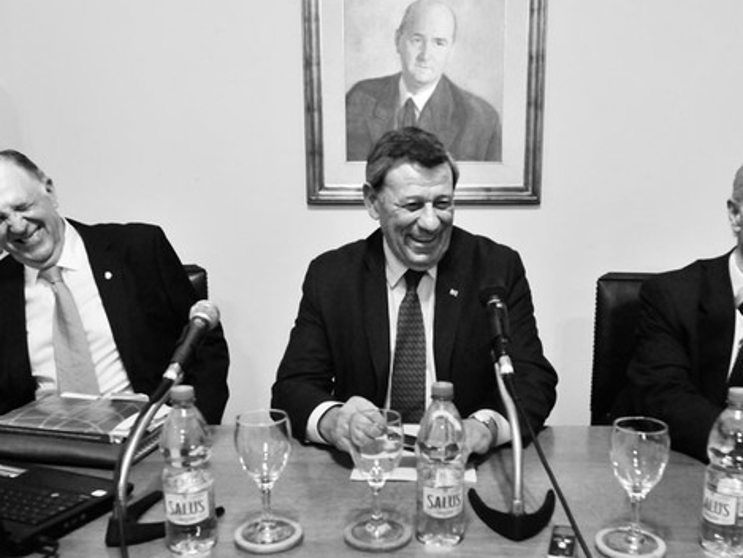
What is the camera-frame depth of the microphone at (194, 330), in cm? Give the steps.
Edge pixels: (210, 300), (177, 382)
Physical span across the view ≈ 12.5 cm
Span in pixels = √((210 − 177)² + (382 − 300)²) = 88 px
Focal length ≈ 760 px
Distance = focal length × physical span / span in pixels = 760 × 12.5 / 88 = 108.0 cm
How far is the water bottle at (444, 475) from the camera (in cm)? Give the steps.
Edge pixels: (442, 381), (440, 548)
Physical span across the view ≈ 22.9 cm
Span in pixels = √((442 − 440)² + (548 − 381)²) = 167 px
Distance = focal length × physical span / span in pixels = 760 × 22.9 / 167 = 104.2 cm
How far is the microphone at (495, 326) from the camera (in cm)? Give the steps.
Edge pixels: (493, 287), (503, 363)
Physical span across the view ≈ 11.4 cm
Span in pixels = √((503 − 493)² + (363 − 287)²) = 77 px
Distance = focal length × physical span / span in pixels = 760 × 11.4 / 77 = 112.5 cm
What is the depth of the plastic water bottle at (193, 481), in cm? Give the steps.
Edge pixels: (182, 385), (193, 557)
Physical span across the view ≈ 23.1 cm
Span in pixels = √((193 − 182)² + (557 − 385)²) = 172 px
Distance = focal length × physical span / span in pixels = 760 × 23.1 / 172 = 102.1 cm
